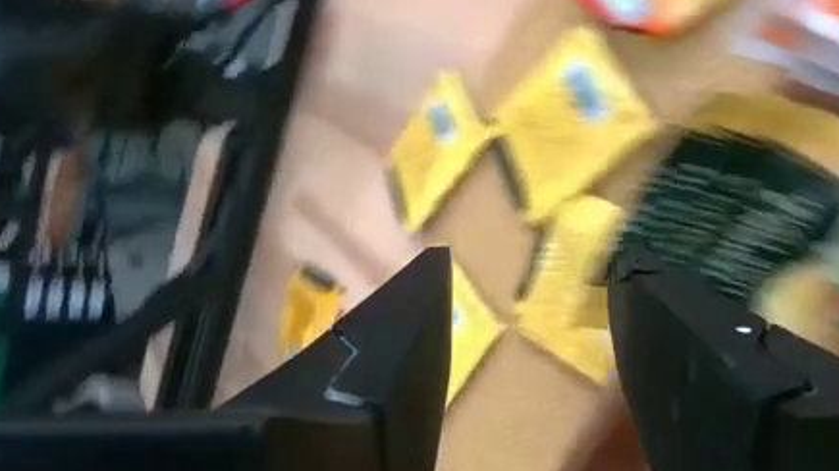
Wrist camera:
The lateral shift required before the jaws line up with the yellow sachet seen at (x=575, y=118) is 29 mm to the right.
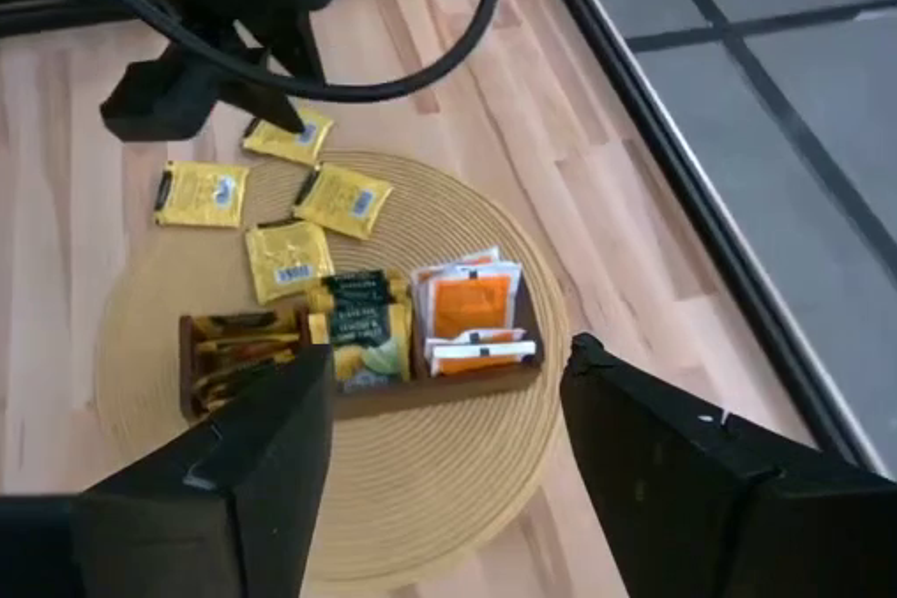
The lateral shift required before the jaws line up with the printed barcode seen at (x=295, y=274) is 100 mm to the left.
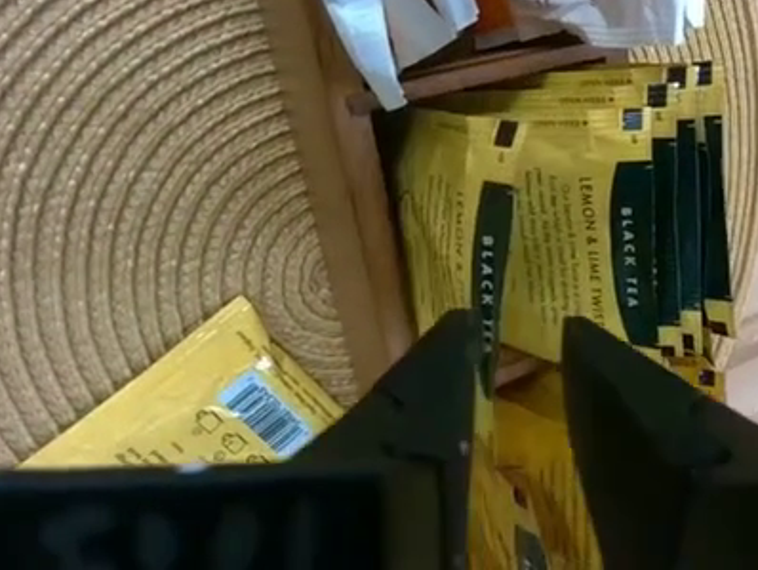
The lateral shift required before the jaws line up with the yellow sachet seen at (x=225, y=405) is 79 mm to the left.
